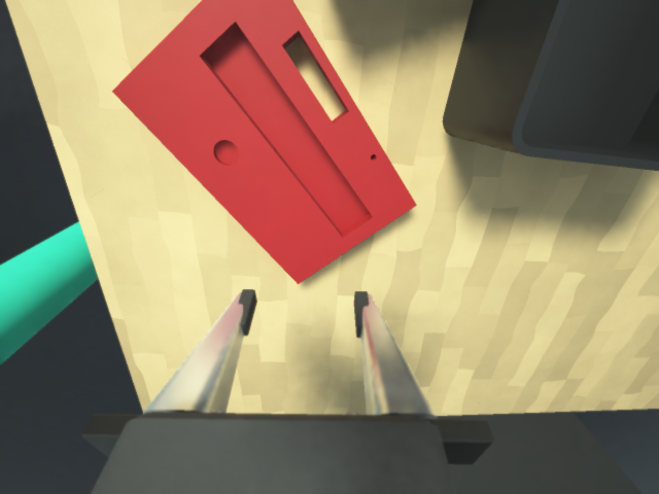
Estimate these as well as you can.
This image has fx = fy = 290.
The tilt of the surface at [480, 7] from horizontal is 90 deg.
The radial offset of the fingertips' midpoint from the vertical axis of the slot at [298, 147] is 2.1 in.
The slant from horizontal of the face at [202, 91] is 0 deg.
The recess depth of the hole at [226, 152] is 0.2 in.
